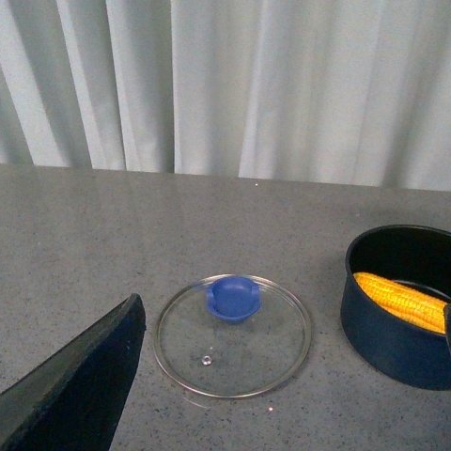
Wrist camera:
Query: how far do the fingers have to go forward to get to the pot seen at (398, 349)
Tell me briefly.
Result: 15.8 cm forward.
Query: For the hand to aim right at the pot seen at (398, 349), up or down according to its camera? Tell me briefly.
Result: Down, as the camera sees it.
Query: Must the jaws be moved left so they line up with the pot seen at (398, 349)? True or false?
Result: false
